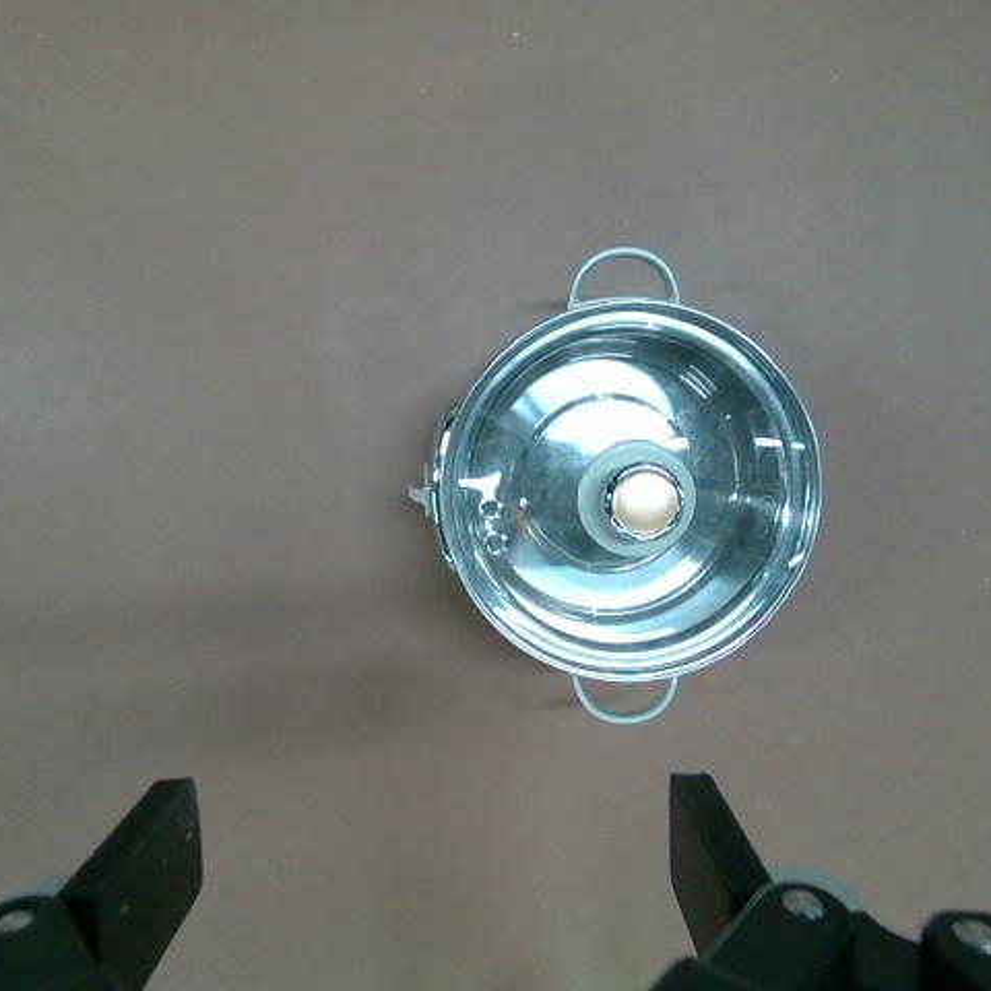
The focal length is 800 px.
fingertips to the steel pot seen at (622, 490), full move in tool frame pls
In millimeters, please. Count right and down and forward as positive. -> 91, -30, 303
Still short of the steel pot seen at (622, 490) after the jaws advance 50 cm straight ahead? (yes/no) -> no
